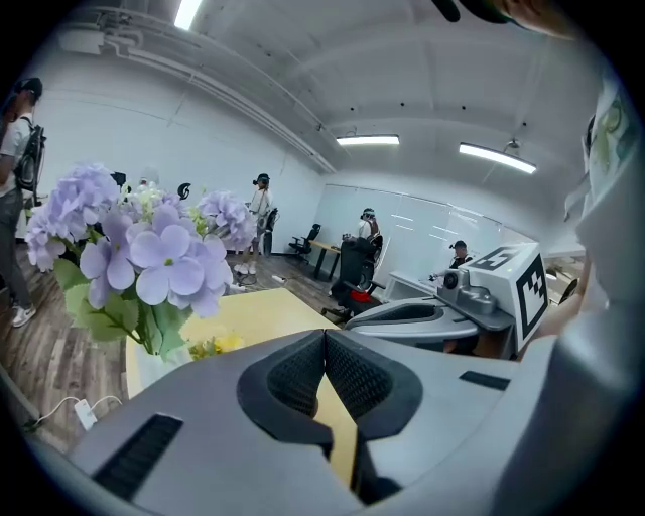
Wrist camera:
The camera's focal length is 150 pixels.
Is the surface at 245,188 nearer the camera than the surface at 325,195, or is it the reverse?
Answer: The surface at 245,188 sits closer.
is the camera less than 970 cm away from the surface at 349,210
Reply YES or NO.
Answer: YES
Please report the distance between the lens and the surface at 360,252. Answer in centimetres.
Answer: Estimated at 203 cm.
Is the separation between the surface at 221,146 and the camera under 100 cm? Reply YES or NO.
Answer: NO
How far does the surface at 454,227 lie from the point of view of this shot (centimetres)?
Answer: 285 cm or so.
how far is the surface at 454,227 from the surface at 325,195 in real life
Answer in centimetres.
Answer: It's about 374 cm.
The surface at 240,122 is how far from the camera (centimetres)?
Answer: It's about 242 cm away.
